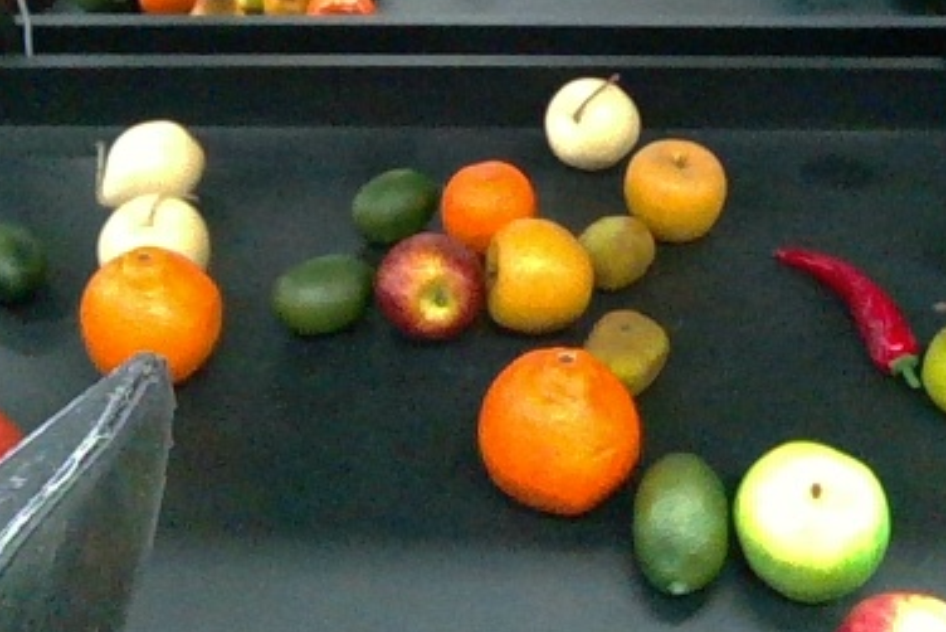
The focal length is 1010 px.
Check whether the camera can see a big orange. yes
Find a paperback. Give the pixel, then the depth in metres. This photo doesn't show any paperback.
